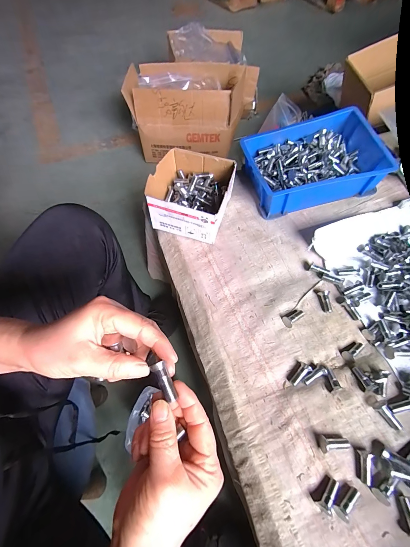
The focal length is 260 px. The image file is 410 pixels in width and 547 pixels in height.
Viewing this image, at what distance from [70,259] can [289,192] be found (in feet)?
1.256

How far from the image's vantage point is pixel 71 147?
1.158 m

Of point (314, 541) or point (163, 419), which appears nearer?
point (163, 419)

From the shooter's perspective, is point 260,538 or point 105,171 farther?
point 105,171

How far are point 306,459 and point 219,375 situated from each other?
0.478 feet

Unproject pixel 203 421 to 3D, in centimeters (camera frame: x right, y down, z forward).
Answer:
(-0.2, 12.4, 21.3)

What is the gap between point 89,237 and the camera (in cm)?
38.9

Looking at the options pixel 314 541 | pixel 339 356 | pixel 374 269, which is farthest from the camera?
pixel 374 269

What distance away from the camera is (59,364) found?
196mm

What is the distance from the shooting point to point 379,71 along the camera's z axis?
33.56 inches

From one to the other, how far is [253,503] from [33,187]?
1.268 meters

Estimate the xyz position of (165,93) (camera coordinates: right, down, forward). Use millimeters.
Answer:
(-137, -618, 875)

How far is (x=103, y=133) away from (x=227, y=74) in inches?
26.36

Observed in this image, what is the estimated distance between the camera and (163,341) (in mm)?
215

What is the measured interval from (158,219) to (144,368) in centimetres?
32.2

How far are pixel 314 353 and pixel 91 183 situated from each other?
1054mm

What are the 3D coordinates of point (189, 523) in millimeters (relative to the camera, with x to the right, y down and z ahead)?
(-11, 175, 179)

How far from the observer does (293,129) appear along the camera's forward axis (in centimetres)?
53.5

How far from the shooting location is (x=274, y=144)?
0.551m

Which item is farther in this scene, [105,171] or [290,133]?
[105,171]

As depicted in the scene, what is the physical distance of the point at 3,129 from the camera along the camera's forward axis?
49.34 inches

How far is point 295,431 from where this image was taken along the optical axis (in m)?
0.336

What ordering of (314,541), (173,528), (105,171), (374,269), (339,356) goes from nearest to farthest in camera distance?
(173,528), (314,541), (339,356), (374,269), (105,171)
